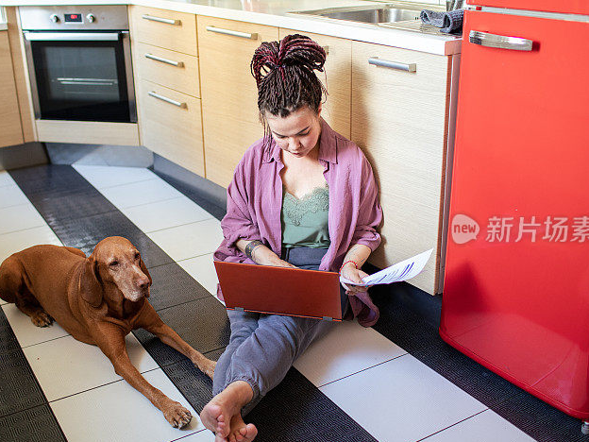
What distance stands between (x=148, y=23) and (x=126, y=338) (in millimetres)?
1736

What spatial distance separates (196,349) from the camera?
6.65ft

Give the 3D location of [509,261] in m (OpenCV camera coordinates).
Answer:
(0.54, 0.10, 1.70)

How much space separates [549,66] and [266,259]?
958 mm

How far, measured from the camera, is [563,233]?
5.10ft

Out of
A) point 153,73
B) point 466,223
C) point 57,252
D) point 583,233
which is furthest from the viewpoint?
point 153,73

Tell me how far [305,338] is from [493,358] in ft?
1.70

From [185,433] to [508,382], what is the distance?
881 millimetres

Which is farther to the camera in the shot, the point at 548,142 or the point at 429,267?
the point at 429,267

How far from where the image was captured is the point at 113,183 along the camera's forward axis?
346 centimetres

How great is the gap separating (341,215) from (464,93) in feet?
1.68

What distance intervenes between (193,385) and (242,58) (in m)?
1.31

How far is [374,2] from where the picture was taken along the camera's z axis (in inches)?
111

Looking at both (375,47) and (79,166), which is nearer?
(375,47)

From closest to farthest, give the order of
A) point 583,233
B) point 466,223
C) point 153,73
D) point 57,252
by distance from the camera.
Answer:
point 583,233
point 466,223
point 57,252
point 153,73

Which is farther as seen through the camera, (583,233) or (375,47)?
(375,47)

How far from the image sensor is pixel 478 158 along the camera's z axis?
1717mm

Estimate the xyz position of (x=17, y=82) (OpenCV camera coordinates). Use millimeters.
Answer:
(-1462, -730, 3541)

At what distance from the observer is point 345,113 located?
2128 millimetres

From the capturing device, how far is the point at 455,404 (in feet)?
5.78

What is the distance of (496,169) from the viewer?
1676 millimetres

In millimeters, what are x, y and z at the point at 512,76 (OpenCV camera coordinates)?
(505, -336, 1578)

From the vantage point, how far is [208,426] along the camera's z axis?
1.57 meters
